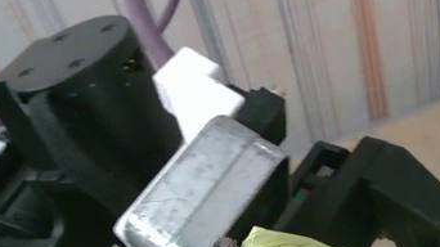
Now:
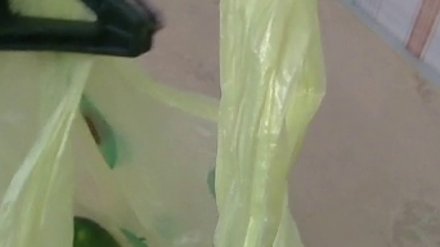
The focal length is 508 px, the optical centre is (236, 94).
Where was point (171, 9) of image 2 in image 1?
[407, 142]
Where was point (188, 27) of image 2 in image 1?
[428, 162]
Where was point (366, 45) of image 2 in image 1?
out of view
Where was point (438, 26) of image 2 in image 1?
out of view
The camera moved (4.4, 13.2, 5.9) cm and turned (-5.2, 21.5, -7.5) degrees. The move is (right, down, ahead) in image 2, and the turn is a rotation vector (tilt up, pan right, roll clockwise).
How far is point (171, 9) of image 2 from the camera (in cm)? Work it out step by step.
In image 1: (407, 142)
Lens distortion: small
With the camera's turn undone = (407, 142) rotated by (5.2, -21.5, 7.5) degrees = (206, 103)
Shift in y = 103 - 9 = 94 px
Pixels from centre = 103 - 94 = 9 px
Depth = (focal length * move down - pixels from centre * move ahead) / shift = (508 * 13.2 - 9 * 5.9) / 94 = (6705.6 - 53.1) / 94 = 6652.5 / 94 = 70.8 cm
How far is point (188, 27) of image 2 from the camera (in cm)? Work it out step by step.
In image 1: (428, 162)
Lens distortion: small
With the camera's turn undone = (428, 162) rotated by (5.2, -21.5, 7.5) degrees = (222, 123)
Shift in y = 123 - 27 = 96 px
Pixels from centre = 123 - 94 = 29 px
Depth = (focal length * move down - pixels from centre * move ahead) / shift = (508 * 13.2 - 29 * 5.9) / 96 = (6705.6 - 171.1) / 96 = 6534.5 / 96 = 68.1 cm
